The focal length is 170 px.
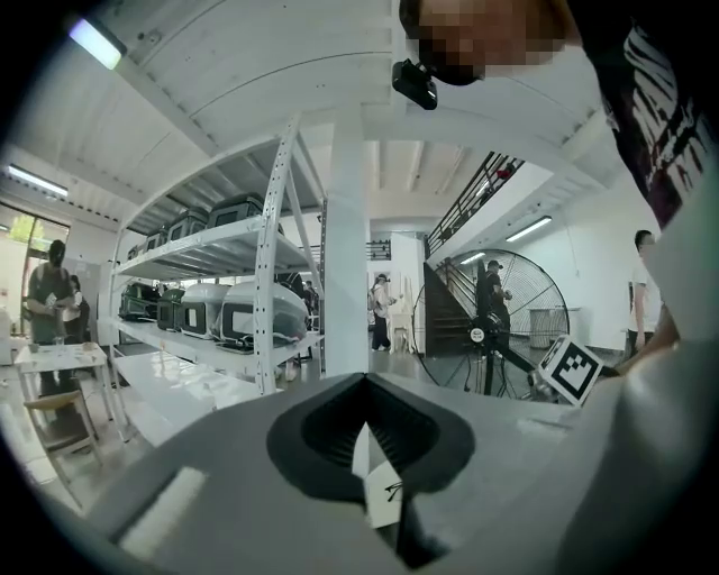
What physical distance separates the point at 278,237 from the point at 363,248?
1.473 ft

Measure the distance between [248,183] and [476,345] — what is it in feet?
4.730

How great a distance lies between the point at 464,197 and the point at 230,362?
4.848 metres

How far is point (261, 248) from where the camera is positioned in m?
0.427

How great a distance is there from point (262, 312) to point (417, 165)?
19.245ft

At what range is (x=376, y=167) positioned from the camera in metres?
4.804

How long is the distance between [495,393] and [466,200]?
4195 millimetres

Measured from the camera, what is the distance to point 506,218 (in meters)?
2.281

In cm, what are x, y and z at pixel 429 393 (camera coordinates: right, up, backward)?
(3.2, -4.9, -6.8)

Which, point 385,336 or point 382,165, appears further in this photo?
point 382,165

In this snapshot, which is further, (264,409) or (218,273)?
(218,273)

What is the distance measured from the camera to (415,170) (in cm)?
456.9

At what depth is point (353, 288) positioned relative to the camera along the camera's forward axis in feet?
2.808

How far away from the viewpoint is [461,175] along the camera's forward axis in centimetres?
454.7

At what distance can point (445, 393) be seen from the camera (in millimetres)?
67

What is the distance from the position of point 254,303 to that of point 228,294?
0.292 meters

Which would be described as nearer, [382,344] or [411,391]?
[411,391]

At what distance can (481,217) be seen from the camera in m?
2.723

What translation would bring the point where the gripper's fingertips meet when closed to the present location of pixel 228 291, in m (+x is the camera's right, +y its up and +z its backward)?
(-0.542, 0.043, -0.474)

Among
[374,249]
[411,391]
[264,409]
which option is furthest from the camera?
[374,249]

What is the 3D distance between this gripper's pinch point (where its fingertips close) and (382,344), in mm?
3426

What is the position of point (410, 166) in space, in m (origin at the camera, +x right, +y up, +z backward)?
(1.587, 3.908, -4.605)

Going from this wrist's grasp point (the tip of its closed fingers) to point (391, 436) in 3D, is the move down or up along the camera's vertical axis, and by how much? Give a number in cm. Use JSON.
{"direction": "down", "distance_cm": 2.0}

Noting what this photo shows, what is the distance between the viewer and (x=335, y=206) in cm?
90.3

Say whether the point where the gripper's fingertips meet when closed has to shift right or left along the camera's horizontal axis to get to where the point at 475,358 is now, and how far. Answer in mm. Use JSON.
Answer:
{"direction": "right", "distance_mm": 596}

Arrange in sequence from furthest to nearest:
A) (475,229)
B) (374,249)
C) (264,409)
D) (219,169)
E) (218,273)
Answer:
(374,249) > (475,229) > (218,273) > (219,169) > (264,409)

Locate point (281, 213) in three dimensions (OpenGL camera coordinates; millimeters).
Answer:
(-557, 528, -1070)
